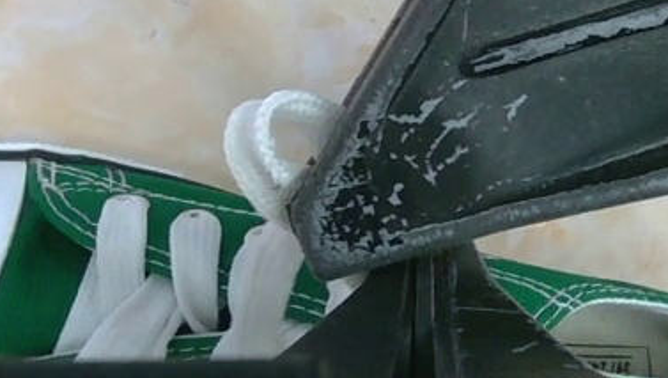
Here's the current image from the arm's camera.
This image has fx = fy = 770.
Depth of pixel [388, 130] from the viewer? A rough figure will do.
I'd estimate 107 mm.
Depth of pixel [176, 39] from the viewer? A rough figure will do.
I'd estimate 259 mm.
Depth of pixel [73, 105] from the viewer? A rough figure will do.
I'd estimate 243 mm.
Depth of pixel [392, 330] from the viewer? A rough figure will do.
I'd estimate 92 mm.
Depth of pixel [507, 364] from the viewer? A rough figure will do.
I'd estimate 82 mm.
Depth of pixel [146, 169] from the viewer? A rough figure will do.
I'd estimate 236 mm.
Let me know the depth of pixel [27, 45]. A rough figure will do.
It's 247 mm away.
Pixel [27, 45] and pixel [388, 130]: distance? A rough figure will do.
Just about 177 mm.
